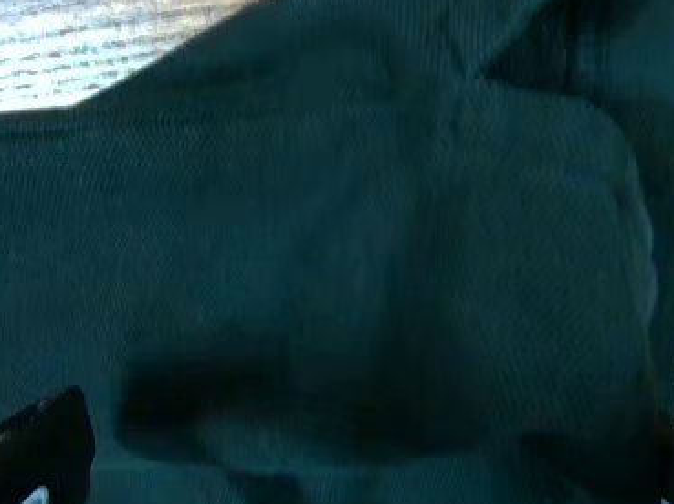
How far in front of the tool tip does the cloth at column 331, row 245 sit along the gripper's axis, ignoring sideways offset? Approx. 1.8 centimetres.
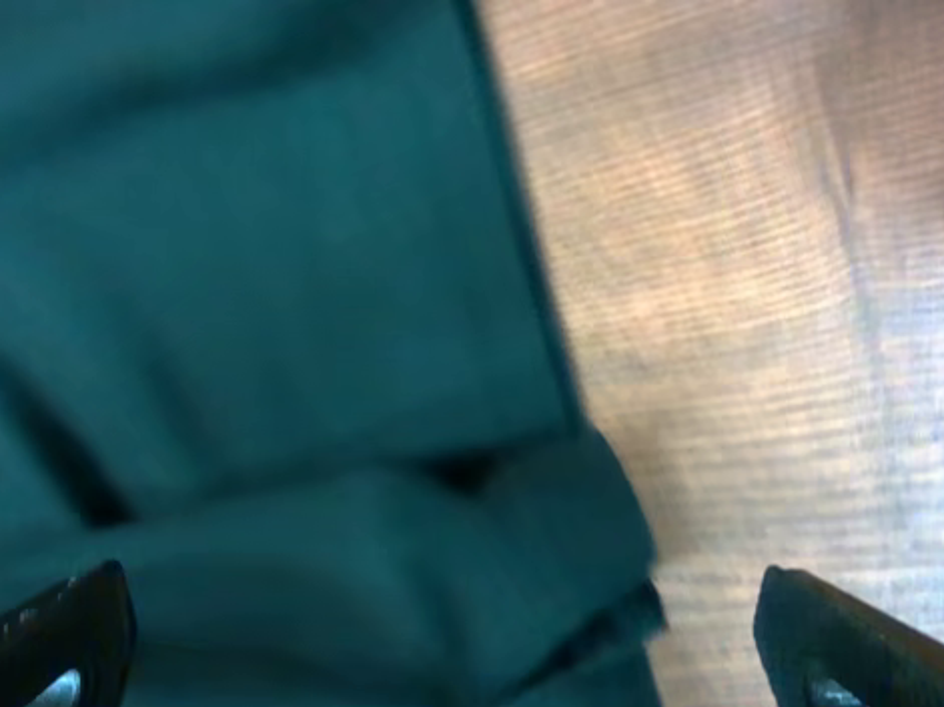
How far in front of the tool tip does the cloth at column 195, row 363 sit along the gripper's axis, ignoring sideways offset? Approx. 8.2 centimetres.
